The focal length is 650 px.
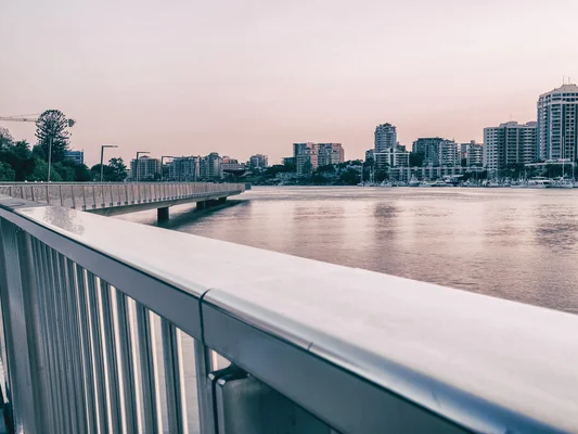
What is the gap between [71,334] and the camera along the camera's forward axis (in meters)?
2.30

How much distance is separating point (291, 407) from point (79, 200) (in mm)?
31916

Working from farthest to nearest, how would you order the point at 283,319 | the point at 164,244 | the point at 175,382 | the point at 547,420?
the point at 164,244, the point at 175,382, the point at 283,319, the point at 547,420

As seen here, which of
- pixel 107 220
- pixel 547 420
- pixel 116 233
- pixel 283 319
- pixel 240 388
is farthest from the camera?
pixel 107 220

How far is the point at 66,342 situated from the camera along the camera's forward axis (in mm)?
2395

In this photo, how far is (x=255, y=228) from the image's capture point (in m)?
54.1

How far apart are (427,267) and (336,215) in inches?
1633

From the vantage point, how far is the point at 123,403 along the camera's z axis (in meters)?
1.76

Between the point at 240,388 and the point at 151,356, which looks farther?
the point at 151,356

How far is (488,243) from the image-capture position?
4024 centimetres

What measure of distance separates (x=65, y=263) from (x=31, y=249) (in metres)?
0.79

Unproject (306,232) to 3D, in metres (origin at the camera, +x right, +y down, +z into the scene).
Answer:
(1.29, 1.17, 48.31)

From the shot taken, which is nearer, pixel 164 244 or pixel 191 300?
pixel 191 300

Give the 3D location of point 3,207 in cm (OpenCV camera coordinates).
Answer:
(-160, -5, 364)

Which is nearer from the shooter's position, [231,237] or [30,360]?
[30,360]

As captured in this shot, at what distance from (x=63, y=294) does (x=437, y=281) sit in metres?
24.6

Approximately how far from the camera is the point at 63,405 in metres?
2.52

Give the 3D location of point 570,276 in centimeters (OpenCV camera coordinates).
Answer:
(1231, 258, 2821)

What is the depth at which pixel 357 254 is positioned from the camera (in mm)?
34729

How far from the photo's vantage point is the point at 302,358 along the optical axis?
0.79 meters

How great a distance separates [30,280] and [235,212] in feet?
250

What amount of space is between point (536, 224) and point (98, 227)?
58.3 metres

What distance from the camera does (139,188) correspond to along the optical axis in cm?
4315
